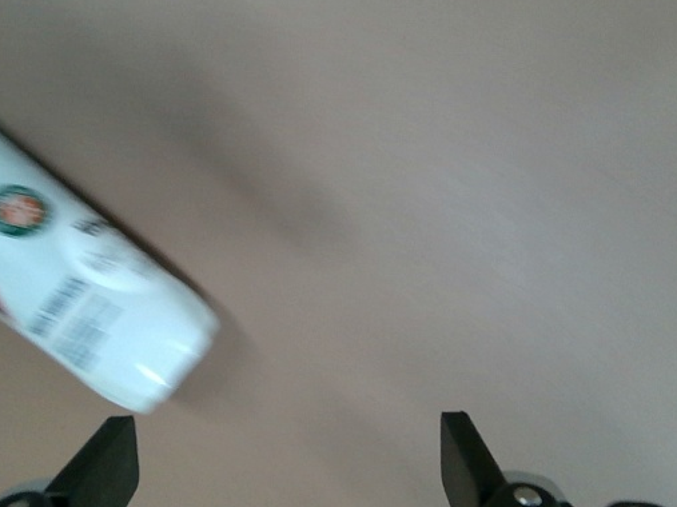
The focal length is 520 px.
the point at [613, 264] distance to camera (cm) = 32.4
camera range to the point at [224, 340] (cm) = 33.3
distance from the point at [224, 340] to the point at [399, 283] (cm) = 11.8
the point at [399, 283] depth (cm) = 32.5
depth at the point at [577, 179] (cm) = 31.1
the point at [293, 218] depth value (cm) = 31.4
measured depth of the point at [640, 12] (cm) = 28.8
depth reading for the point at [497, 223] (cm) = 31.7
